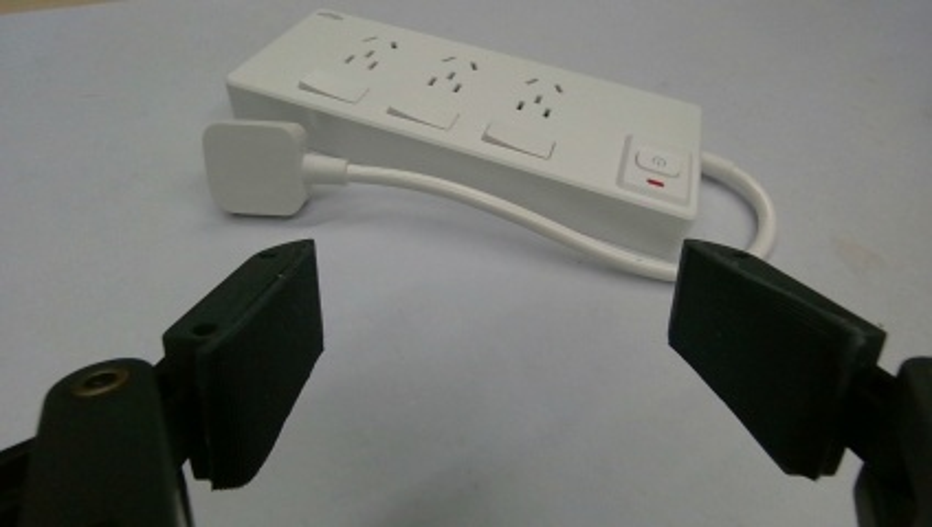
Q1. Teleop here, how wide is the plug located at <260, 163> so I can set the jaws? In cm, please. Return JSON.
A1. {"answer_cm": 4}

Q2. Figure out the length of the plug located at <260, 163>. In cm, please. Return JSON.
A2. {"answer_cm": 5}

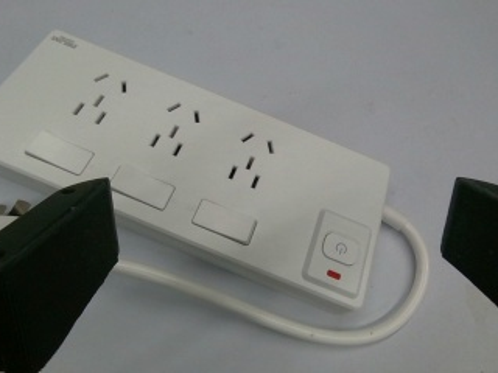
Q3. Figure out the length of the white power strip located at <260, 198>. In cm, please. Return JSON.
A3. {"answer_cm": 21}

